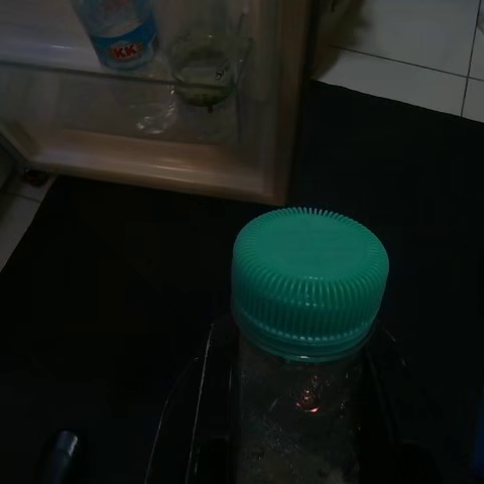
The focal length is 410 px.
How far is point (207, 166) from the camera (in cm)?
73.3
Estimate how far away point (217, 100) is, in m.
0.377
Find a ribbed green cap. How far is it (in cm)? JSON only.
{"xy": [311, 280], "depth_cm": 6.5}
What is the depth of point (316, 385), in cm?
7.4
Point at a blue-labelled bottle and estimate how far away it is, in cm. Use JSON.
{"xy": [116, 29], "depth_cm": 31.9}
